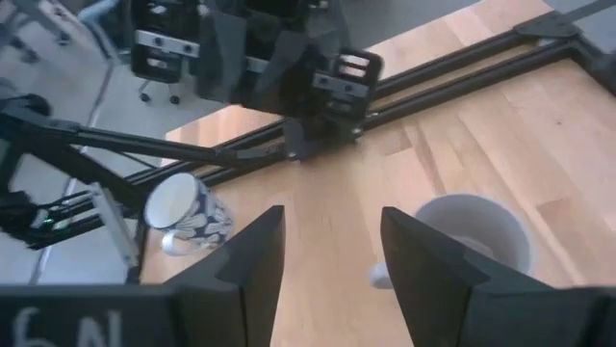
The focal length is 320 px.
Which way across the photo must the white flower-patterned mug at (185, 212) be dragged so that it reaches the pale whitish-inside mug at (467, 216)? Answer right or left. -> right
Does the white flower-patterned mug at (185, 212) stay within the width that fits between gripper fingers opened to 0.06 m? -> No.
